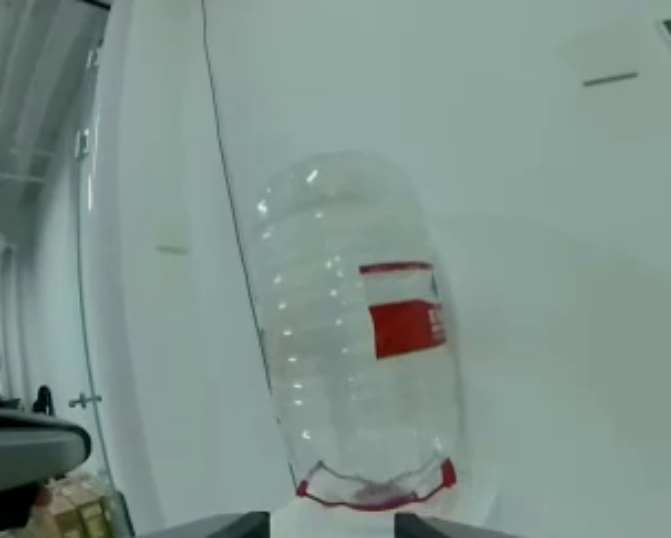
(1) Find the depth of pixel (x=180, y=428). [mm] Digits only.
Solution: 746
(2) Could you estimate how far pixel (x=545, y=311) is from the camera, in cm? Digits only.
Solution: 43.3
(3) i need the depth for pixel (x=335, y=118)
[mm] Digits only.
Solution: 680
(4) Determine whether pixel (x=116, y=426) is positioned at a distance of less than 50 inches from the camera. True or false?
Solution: True
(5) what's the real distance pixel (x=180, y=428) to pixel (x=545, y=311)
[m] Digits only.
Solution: 0.845
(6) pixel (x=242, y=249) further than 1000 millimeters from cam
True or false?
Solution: False
